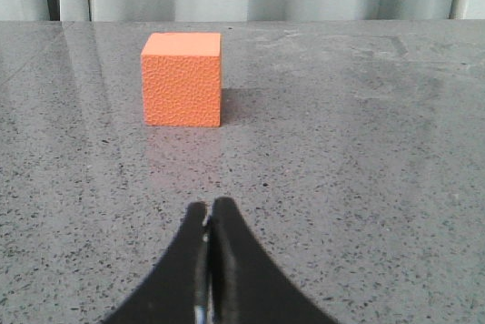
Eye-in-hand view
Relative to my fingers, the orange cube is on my left.
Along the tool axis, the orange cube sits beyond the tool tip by 9 inches.
